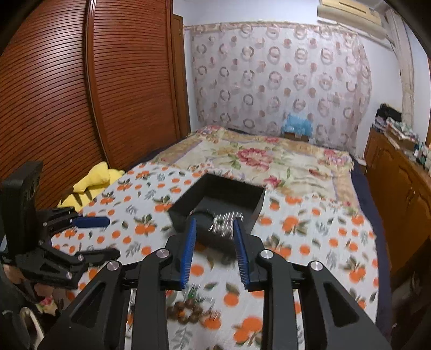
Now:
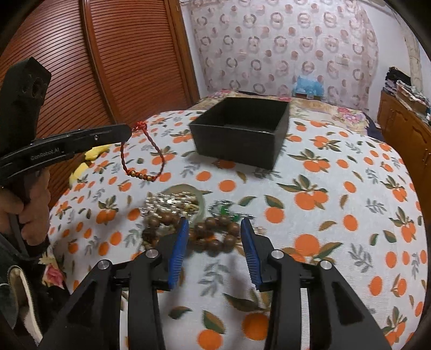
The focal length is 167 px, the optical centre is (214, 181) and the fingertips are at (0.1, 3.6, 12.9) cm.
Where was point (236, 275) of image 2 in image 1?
[197, 338]
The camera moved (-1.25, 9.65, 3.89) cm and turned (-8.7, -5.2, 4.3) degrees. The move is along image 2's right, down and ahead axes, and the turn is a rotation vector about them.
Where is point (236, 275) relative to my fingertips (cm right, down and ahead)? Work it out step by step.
In image 1: (197, 338)
Lens distortion: too large to triangulate
Depth by eye ≈ 13.2 cm
Right of the camera ≈ 1.9 cm
Down from the camera ≈ 8.4 cm
From the fingertips = (right, down, depth) − fingertips = (1.9, 8.4, 13.2) − (0.1, 3.6, 12.9) = (1.8, 4.8, 0.3) cm
Would the fingertips close on that exact spot? no
